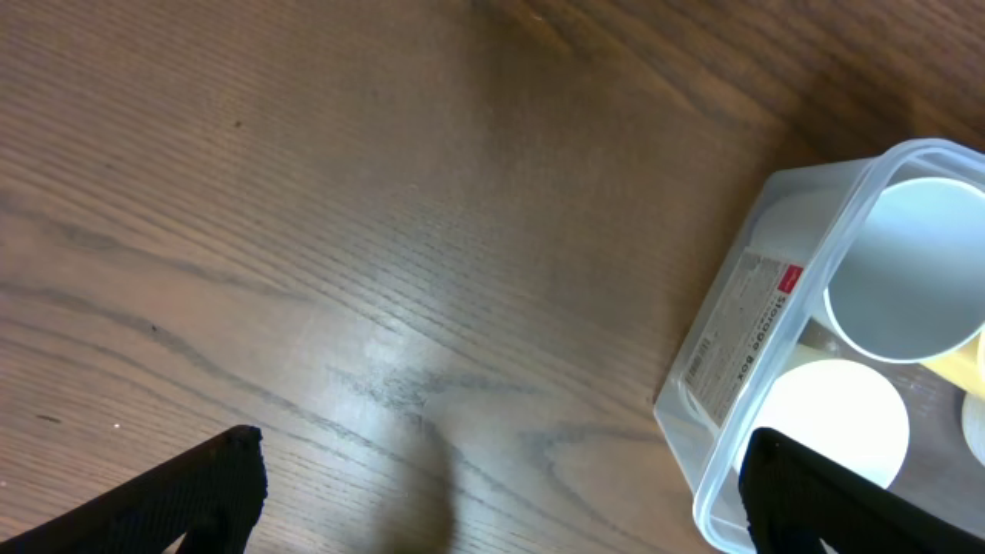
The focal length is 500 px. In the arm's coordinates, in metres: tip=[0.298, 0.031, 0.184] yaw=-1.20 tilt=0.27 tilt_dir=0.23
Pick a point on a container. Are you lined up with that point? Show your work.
Container: pixel (764, 299)
Spot straight below the gripper: (482, 273)
Gap right in the picture ~ 0.126 m
Gap up in the picture ~ 0.001 m
Picture right, in the arm's axes = (cos(yaw), sin(yaw)) = (cos(-1.20), sin(-1.20)) = (0.362, -0.932)
Picture up, in the arm's axes = (-sin(yaw), cos(yaw)) = (0.932, 0.362)
Move = gap right * picture right + gap up * picture up = 0.126 * (0.362, -0.932) + 0.001 * (0.932, 0.362) = (0.047, -0.117) m
Goal = tip + move = (0.298, 0.031) + (0.047, -0.117) = (0.345, -0.086) m
Distance to move = sqrt(0.047**2 + (-0.117)**2) = 0.126 m
Lined up (within 0.02 m)? 0.126 >= 0.02, so no
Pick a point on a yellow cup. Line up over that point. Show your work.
Yellow cup: pixel (959, 367)
Spot straight below the gripper: (482, 273)
Gap right in the picture ~ 0.210 m
Gap up in the picture ~ -0.027 m
Picture right, in the arm's axes = (cos(yaw), sin(yaw)) = (cos(-1.20), sin(-1.20)) = (0.362, -0.932)
Picture up, in the arm's axes = (-sin(yaw), cos(yaw)) = (0.932, 0.362)
Move = gap right * picture right + gap up * picture up = 0.210 * (0.362, -0.932) + (-0.027) * (0.932, 0.362) = (0.051, -0.205) m
Goal = tip + move = (0.298, 0.031) + (0.051, -0.205) = (0.349, -0.174) m
Distance to move = sqrt(0.051**2 + (-0.205)**2) = 0.211 m
Lined up before the move (within 0.02 m)? 0.211 >= 0.02, so no
